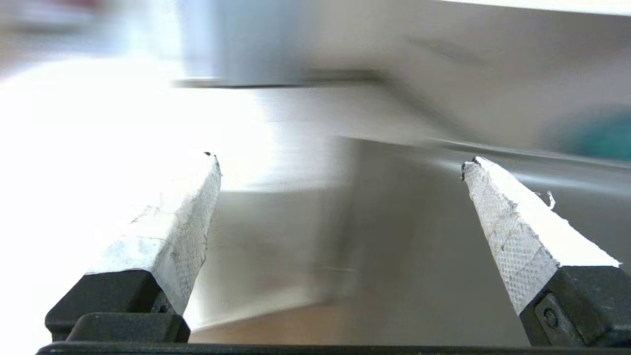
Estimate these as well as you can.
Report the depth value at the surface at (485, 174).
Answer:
12.8 centimeters
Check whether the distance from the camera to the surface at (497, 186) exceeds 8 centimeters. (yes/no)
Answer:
yes
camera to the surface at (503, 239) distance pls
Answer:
11.3 centimeters
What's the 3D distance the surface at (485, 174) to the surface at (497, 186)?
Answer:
1.1 centimeters
